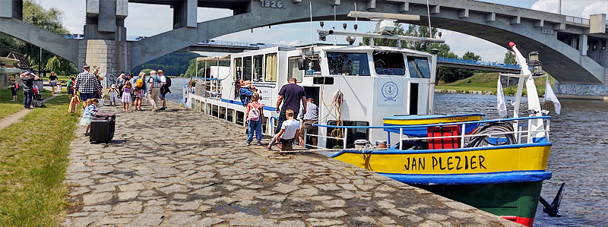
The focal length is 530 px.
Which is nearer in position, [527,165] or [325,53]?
[527,165]

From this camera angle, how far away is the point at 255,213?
259 inches

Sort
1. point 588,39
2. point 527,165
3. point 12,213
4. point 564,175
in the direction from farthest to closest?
point 588,39
point 564,175
point 527,165
point 12,213

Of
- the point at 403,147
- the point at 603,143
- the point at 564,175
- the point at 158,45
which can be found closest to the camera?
the point at 403,147

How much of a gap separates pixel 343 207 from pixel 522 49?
224 feet

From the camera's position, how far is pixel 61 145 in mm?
11648

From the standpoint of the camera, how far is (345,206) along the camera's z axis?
7.02m

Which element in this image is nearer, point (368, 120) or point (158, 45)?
point (368, 120)

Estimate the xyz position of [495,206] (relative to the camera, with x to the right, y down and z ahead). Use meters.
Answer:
(3.26, 1.58, 8.98)

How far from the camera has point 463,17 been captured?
2072 inches

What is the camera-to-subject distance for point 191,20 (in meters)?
45.5

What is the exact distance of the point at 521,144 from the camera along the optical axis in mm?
8586

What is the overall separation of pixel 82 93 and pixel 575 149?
19.5m

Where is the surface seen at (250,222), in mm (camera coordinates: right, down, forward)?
(-628, 1282, 6191)

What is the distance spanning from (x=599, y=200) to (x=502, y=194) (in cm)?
557

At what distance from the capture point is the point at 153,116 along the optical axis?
1869 centimetres

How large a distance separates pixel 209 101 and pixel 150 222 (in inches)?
623

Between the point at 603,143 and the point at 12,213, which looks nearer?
the point at 12,213

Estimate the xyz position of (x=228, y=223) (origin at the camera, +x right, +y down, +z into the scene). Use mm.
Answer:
(-878, 1280, 6137)

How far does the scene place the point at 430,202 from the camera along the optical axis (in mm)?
7383

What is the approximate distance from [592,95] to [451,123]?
71.0 m

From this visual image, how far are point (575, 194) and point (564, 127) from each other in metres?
19.5

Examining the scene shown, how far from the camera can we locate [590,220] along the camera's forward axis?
36.3 ft
